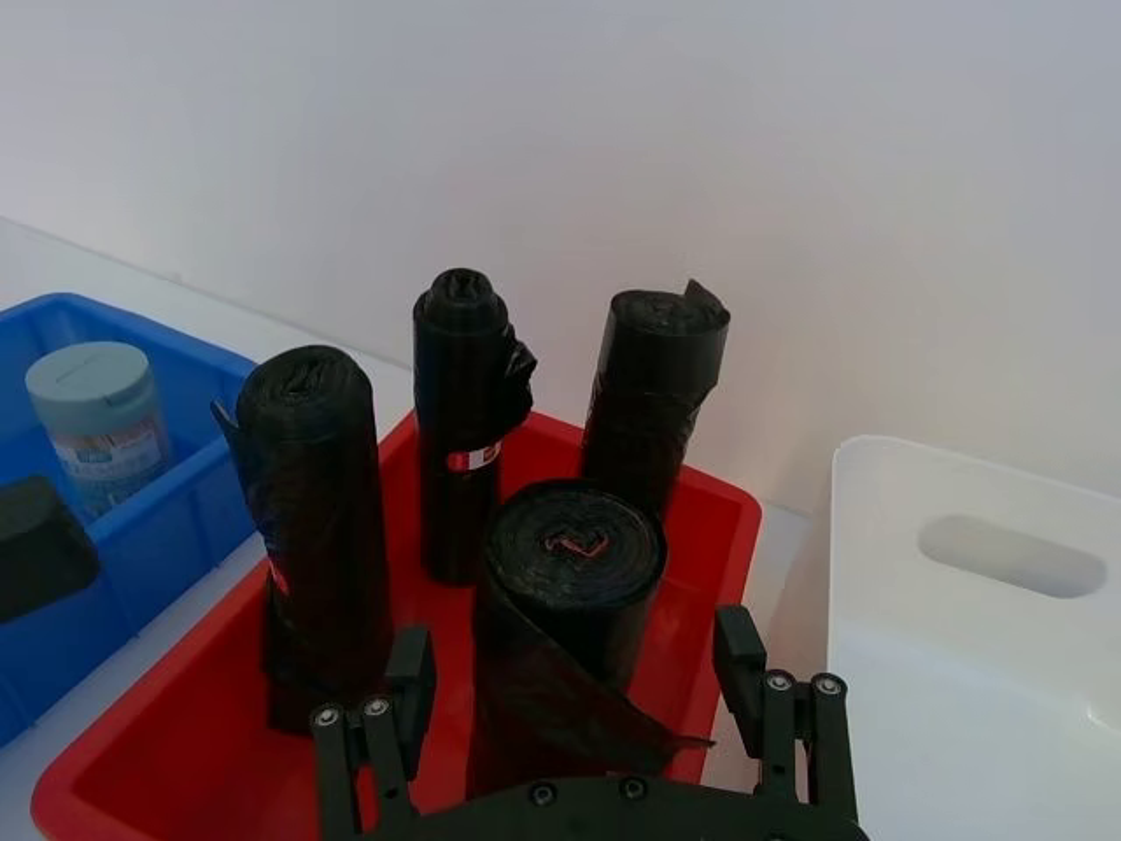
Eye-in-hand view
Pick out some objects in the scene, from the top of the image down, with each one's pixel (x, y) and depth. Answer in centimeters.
1. black trash bag roll: [661, 353]; 25.9 cm
2. black trash bag roll: [473, 374]; 27.0 cm
3. plastic jar: [97, 403]; 30.9 cm
4. black trash bag roll: [302, 440]; 19.3 cm
5. blue plastic bin: [156, 544]; 29.7 cm
6. black trash bag roll: [566, 591]; 16.0 cm
7. white plastic bin: [969, 608]; 33.5 cm
8. red plastic bin: [188, 752]; 24.0 cm

